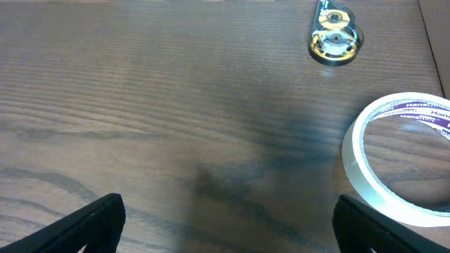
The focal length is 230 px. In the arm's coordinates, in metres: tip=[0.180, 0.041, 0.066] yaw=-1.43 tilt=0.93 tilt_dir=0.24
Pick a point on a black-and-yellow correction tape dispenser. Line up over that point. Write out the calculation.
Black-and-yellow correction tape dispenser: at (338, 37)
Where the gripper would land: (239, 221)
Offset right in the image ≈ 0.097 m
Offset up in the image ≈ 0.158 m
Image right, in the arm's axes = (cos(yaw), sin(yaw)) = (cos(-1.43), sin(-1.43)) = (0.140, -0.990)
Image up, in the arm's axes = (-sin(yaw), cos(yaw)) = (0.990, 0.140)
Move = offset right · image right + offset up · image up = 0.097 · (0.140, -0.990) + 0.158 · (0.990, 0.140) = (0.170, -0.074) m
New position = tip + move = (0.180, 0.041) + (0.170, -0.074) = (0.350, -0.033) m
Length of the move = √(0.170² + (-0.074)²) = 0.185 m
Lined up already (within 0.02 m)? 0.185 ≥ 0.02, so no
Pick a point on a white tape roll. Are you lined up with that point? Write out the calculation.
White tape roll: at (424, 107)
Where the gripper would land: (239, 221)
Offset right in the image ≈ 0.141 m
Offset up in the image ≈ 0.076 m
Image right, in the arm's axes = (cos(yaw), sin(yaw)) = (cos(-1.43), sin(-1.43)) = (0.140, -0.990)
Image up, in the arm's axes = (-sin(yaw), cos(yaw)) = (0.990, 0.140)
Move = offset right · image right + offset up · image up = 0.141 · (0.140, -0.990) + 0.076 · (0.990, 0.140) = (0.095, -0.129) m
New position = tip + move = (0.180, 0.041) + (0.095, -0.129) = (0.275, -0.088) m
Length of the move = √(0.095² + (-0.129)²) = 0.160 m
Lined up (within 0.02 m)? 0.160 ≥ 0.02, so no
